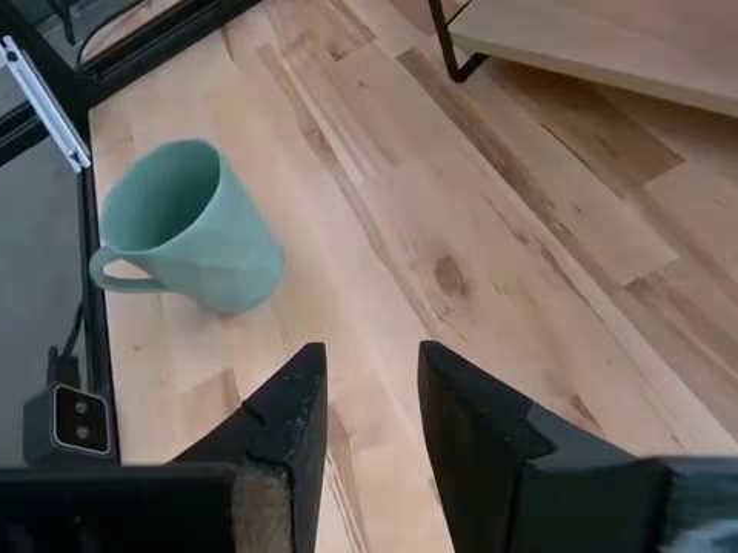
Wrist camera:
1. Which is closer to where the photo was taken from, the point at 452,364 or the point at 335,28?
Going with the point at 452,364.
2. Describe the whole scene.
A teal mug sits on a light wooden tabletop with visible grain and a dark knot. Two black gripper fingers reach in from the bottom, and a wooden shelf or stand with a black metal leg is at the top right. A black frame and a small dark device with two round openings are along the left side.
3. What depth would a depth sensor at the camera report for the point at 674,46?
Approximately 11.7 inches.
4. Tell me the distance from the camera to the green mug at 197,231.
10.7 inches.
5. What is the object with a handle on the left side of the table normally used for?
It is normally used for drinking beverages such as coffee or tea.
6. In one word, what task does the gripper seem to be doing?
Grasping
